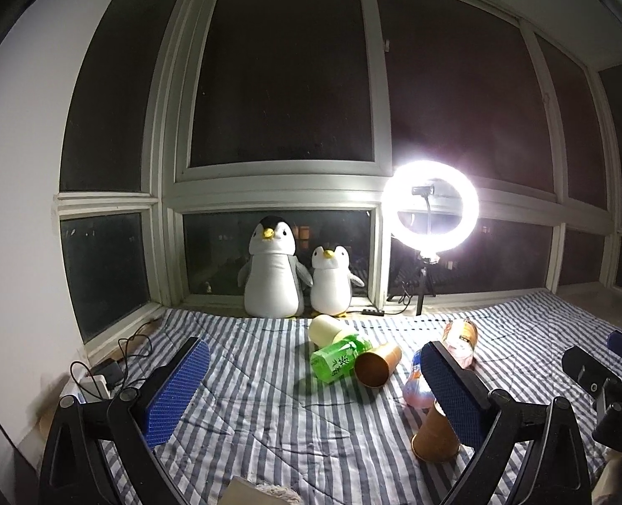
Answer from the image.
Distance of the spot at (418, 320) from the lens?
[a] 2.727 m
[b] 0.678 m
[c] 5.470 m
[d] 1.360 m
b
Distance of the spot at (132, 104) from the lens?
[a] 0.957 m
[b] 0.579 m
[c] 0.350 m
b
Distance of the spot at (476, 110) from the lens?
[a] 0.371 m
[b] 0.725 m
b
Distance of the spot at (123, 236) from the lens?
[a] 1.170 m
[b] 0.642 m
b
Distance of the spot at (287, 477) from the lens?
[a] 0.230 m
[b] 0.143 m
a
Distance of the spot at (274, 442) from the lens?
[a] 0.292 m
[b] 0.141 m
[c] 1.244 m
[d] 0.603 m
a
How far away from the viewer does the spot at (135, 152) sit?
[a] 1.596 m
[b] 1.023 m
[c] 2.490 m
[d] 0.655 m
d
